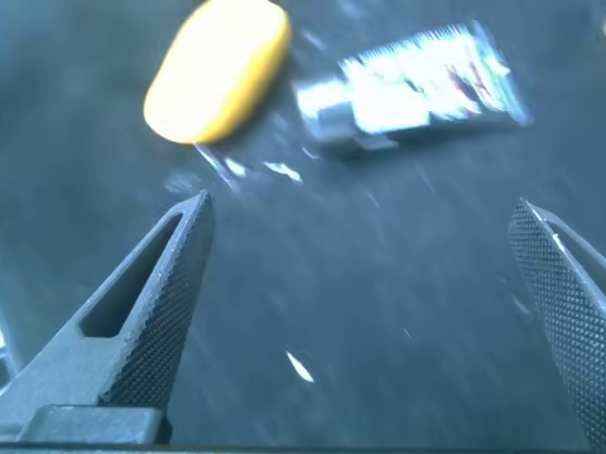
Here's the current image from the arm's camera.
Question: How far off is the spot at column 510, row 125 from whoever took this picture?
Answer: Around 24 centimetres.

Question: How far is it from the spot at column 57, row 82 over to the spot at column 510, row 125?
Answer: Around 39 centimetres.

Question: is the spot at column 234, row 34 behind the spot at column 57, row 82 depth-wise
Write 1 for yes and 0 for no.
Answer: 0

Question: Quick check: how far is the spot at column 292, row 392 from the spot at column 390, row 286?
Answer: Around 9 centimetres.

Question: From this vantage point, how far off is the spot at column 424, row 401?
Answer: Around 23 centimetres.

Question: How far does the spot at column 533, row 30 lie from the point of view of this shot?
Answer: Around 25 centimetres.

Question: What's the spatial distance between the spot at column 424, row 401 and the spot at column 533, row 30?
Answer: Around 24 centimetres.

